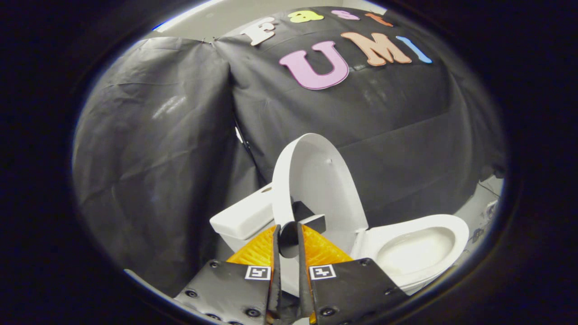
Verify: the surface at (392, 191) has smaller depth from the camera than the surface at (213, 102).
nope
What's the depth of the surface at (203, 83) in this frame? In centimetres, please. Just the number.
49.1
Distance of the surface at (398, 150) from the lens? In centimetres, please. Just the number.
55.8
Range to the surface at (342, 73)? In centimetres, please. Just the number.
52.3
